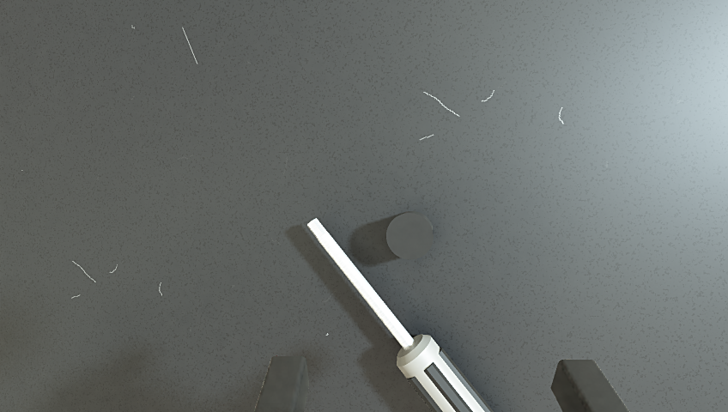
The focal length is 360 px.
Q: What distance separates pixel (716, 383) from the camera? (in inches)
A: Roughly 6.7 in
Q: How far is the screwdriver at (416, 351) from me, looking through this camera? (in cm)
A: Roughly 17.7 cm
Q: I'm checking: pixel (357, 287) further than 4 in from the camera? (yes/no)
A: Yes
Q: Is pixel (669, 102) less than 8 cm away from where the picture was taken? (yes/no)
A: No
